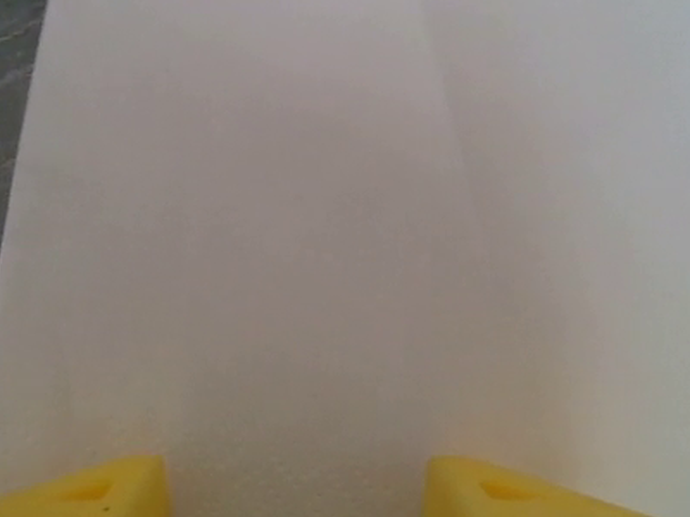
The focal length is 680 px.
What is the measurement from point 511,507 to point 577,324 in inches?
2.71

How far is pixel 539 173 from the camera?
0.14 meters

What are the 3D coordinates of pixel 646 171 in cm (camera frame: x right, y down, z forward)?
(6.1, -1.8, 14.3)

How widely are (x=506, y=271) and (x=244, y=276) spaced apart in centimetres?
5.2

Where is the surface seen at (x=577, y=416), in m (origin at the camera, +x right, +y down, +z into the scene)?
(0.044, 0.030, 0.134)

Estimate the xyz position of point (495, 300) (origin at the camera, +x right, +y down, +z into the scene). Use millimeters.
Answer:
(30, 8, 138)

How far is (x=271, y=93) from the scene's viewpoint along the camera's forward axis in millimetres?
141

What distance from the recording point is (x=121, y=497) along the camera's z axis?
0.07m

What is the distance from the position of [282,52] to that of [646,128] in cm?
7.7

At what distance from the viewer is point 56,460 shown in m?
0.12

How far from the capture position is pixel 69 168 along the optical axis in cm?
13.8

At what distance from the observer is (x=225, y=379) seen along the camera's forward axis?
5.15 inches

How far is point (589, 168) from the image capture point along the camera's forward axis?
143 millimetres

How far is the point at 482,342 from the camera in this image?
0.446 ft

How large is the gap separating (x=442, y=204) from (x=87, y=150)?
0.07 m

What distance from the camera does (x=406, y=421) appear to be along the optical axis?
0.432 ft

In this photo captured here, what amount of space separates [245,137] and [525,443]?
0.08m
